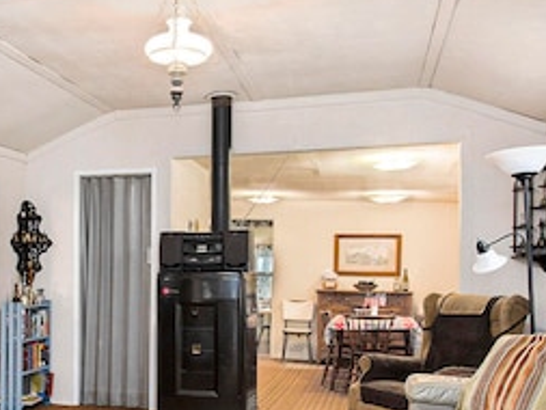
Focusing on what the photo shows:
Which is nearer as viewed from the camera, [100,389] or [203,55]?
[203,55]

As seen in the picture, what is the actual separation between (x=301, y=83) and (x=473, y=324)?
2.19 m

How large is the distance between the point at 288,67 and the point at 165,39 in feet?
5.79

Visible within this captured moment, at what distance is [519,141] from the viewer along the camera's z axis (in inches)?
221

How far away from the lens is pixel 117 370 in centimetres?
599

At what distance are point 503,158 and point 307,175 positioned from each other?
4.29 meters

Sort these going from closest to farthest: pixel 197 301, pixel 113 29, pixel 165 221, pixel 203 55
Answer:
pixel 203 55
pixel 113 29
pixel 197 301
pixel 165 221

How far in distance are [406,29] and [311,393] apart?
13.9 ft

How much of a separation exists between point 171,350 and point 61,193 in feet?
6.71

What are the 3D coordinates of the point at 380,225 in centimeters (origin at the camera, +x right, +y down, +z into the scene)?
(151, 35, 1059)

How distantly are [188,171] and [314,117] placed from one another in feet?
4.16

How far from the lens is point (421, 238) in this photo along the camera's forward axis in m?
10.5

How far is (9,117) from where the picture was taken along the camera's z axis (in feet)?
17.1

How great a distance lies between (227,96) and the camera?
18.4ft

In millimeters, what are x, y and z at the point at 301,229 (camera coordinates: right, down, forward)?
(364, 411, 10645)

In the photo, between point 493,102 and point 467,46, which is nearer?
point 467,46

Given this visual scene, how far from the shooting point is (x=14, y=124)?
5361 millimetres

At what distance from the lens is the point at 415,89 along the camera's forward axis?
572 centimetres

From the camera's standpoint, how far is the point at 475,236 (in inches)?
221

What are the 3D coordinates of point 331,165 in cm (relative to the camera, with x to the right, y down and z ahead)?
(55, -39, 750)

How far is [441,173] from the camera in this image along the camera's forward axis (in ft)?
27.1

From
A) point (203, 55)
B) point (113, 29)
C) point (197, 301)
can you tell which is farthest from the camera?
point (197, 301)
